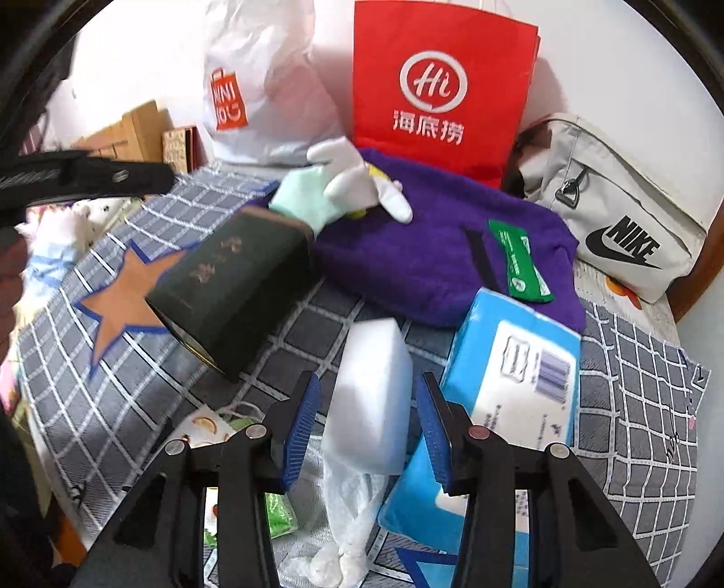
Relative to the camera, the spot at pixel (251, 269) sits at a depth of 17.2 cm.
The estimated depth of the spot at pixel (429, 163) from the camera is 33.9 cm.
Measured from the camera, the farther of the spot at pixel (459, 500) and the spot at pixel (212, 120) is the spot at pixel (212, 120).
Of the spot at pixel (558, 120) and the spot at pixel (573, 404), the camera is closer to the spot at pixel (573, 404).
